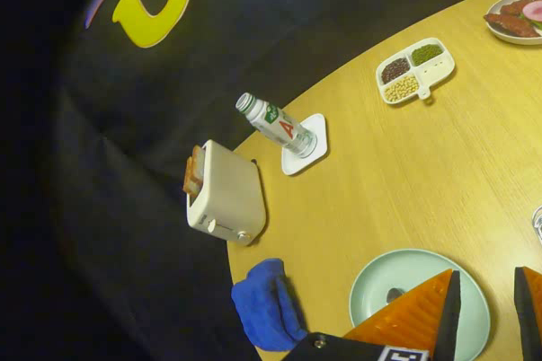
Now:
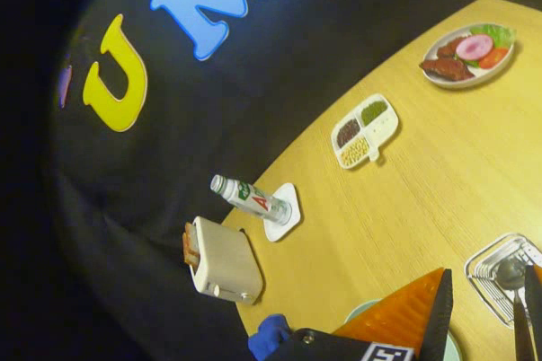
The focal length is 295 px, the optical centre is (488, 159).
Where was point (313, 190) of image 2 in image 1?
[346, 124]
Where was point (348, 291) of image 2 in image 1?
[368, 237]
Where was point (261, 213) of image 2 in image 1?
[283, 140]
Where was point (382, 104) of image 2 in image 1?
[437, 48]
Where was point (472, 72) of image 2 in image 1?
[537, 32]
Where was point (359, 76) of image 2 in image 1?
[416, 19]
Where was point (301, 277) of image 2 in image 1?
[314, 216]
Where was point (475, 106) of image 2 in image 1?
[537, 64]
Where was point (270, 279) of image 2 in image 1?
[275, 217]
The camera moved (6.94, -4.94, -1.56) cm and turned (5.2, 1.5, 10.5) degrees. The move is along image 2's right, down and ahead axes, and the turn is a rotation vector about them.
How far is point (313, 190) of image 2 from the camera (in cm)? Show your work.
Match in image 1: (346, 124)
Lens distortion: too large to triangulate
Estimated depth ≈ 55.4 cm
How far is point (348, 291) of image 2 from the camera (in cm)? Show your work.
Match in image 1: (368, 237)
Lens distortion: too large to triangulate
Estimated depth ≈ 40.0 cm
